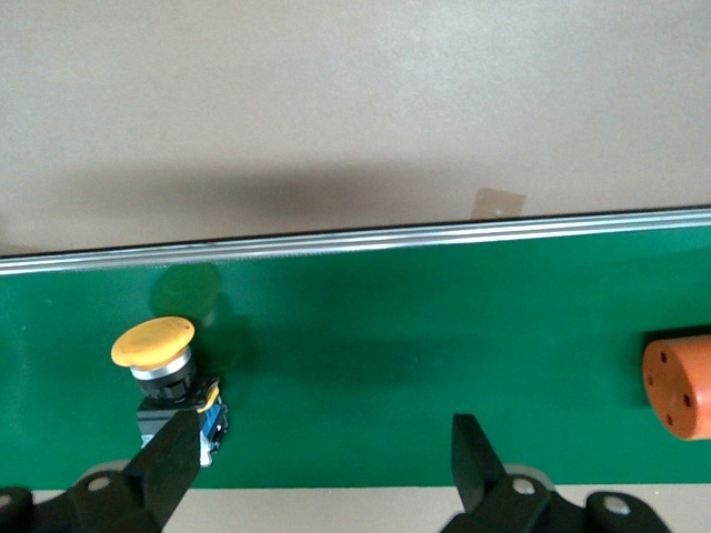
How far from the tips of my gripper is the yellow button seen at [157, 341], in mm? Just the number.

100

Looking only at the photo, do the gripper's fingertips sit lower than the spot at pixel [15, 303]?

yes

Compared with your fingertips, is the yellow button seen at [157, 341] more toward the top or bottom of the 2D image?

top

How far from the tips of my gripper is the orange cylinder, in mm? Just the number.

155

